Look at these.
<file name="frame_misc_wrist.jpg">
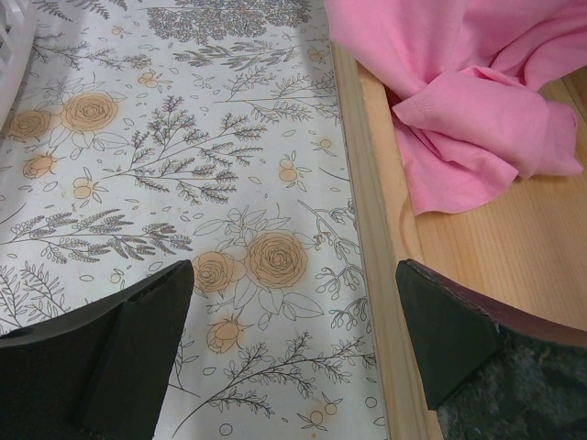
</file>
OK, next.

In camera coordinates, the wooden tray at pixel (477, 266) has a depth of 23.9 cm.
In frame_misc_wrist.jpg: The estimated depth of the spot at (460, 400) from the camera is 9.4 cm.
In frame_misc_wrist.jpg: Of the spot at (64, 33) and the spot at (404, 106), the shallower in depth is the spot at (404, 106).
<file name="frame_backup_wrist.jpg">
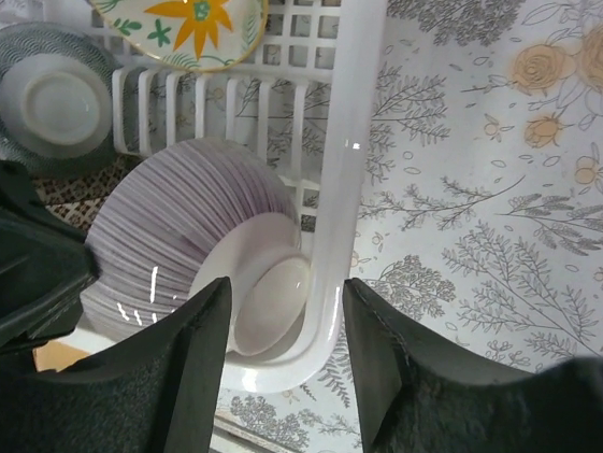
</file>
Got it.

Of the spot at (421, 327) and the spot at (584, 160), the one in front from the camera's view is the spot at (421, 327).
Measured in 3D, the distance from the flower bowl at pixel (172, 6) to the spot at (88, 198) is 15.0 cm.
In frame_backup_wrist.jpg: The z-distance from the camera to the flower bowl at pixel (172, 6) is 29.9 cm.
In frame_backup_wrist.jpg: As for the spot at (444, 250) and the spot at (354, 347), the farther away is the spot at (444, 250).
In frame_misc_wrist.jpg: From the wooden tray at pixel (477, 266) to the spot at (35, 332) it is 24.1 cm.
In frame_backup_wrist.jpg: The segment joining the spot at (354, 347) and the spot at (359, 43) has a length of 11.8 cm.
